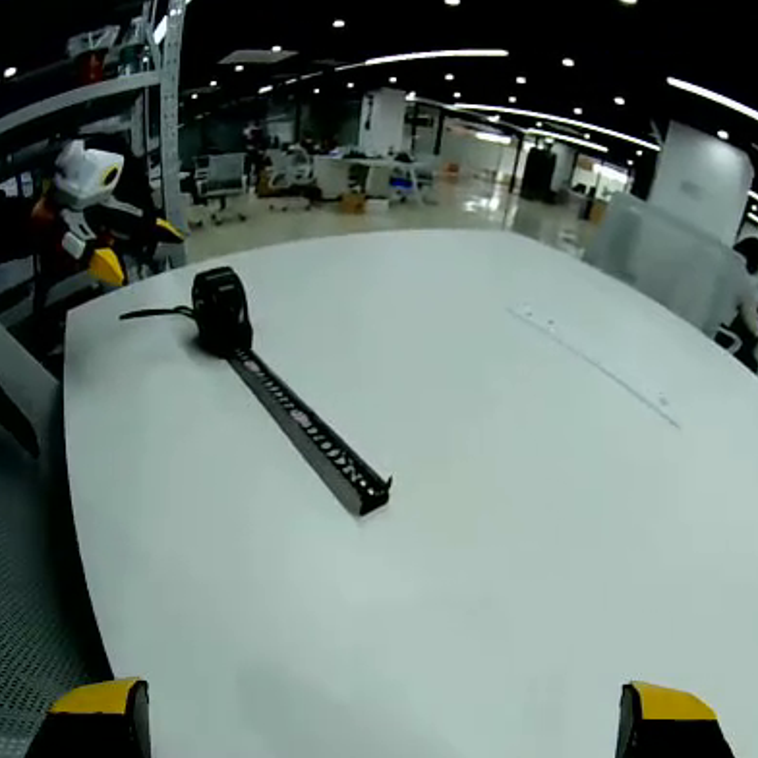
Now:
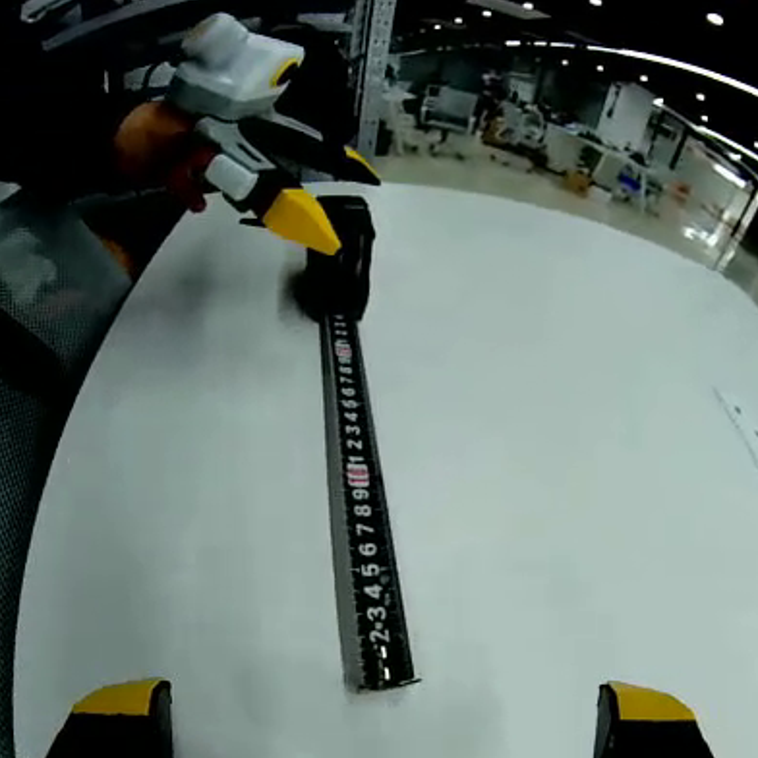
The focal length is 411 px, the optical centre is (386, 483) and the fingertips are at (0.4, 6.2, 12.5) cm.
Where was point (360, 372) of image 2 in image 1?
[279, 380]
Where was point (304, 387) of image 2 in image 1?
[241, 407]
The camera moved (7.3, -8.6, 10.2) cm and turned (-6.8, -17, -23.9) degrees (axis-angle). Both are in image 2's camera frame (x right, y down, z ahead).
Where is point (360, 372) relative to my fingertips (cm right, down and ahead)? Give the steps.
Match in image 1: (279, 380)
Lens distortion: small
Without the rotation = (279, 380) rotated by (6.8, 17, 23.9) degrees = (460, 319)
Parallax in x = 460 - 360 = 100 px
Pixels from centre = 460 - 386 = 74 px
Depth = (focal length * move right - pixels from centre * move ahead) / parallax = (411 * 7.3 - 74 * 10.2) / 100 = (3000.3 - 754.8) / 100 = 2245.5 / 100 = 22.5 cm
Right of the camera: about -1.5 cm
Down from the camera: about -6.2 cm
Offset = (right, down, depth) - fingertips = (-1.5, -6.2, 22.5) - (0.4, 6.2, 12.5) = (-1.9, -12.4, 10.0) cm
Between the fingers? no
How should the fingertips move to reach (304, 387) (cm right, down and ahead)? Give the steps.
Match in image 1: (241, 407)
Lens distortion: small
Without the rotation = (241, 407) rotated by (6.8, 17, 23.9) degrees = (415, 333)
Parallax in x = 415 - 304 = 111 px
Pixels from centre = 415 - 386 = 29 px
Depth = (focal length * move right - pixels from centre * move ahead) / parallax = (411 * 7.3 - 29 * 10.2) / 111 = (3000.3 - 295.8) / 111 = 2704.5 / 111 = 24.4 cm
Right of the camera: about -5.0 cm
Down from the camera: about -5.8 cm
Offset = (right, down, depth) - fingertips = (-5.0, -5.8, 24.4) - (0.4, 6.2, 12.5) = (-5.4, -12.0, 11.9) cm
Between the fingers? no
